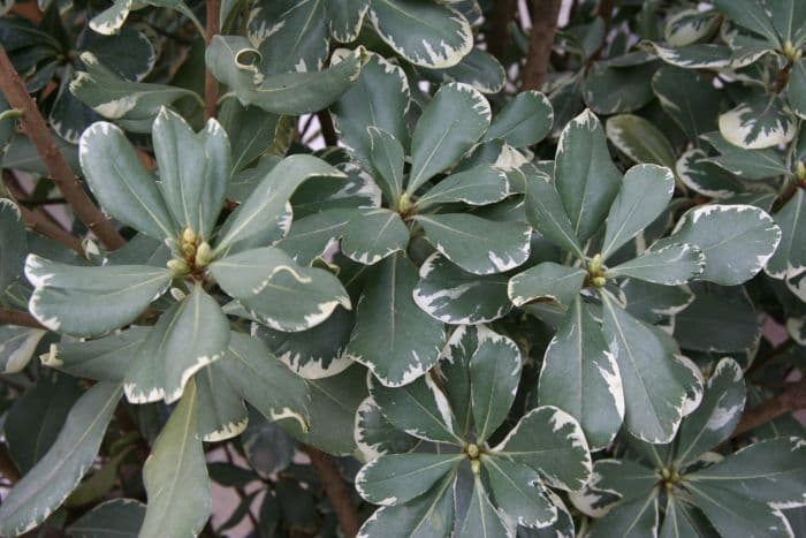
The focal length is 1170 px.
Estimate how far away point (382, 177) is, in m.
0.542
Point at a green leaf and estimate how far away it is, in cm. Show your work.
Pixel: (279, 85)
Opposite edges: (207, 66), (349, 86)
Size in the image = sqrt((349 - 207)^2 + (86 - 66)^2) = 143 px
Physical size ≈ 6.3 cm
Distance from the camera = focal length * physical size / size in the image = 1170 * 6.3 / 143 = 51.5 cm
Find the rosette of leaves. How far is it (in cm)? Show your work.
Pixel: (595, 292)
Opposite edges: (598, 121), (607, 444)
Size in the image = sqrt((607 - 598)^2 + (444 - 121)^2) = 323 px
Physical size ≈ 14.4 cm
Distance from the camera = focal length * physical size / size in the image = 1170 * 14.4 / 323 = 52.2 cm
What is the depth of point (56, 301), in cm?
44.6
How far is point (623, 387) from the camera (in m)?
0.521
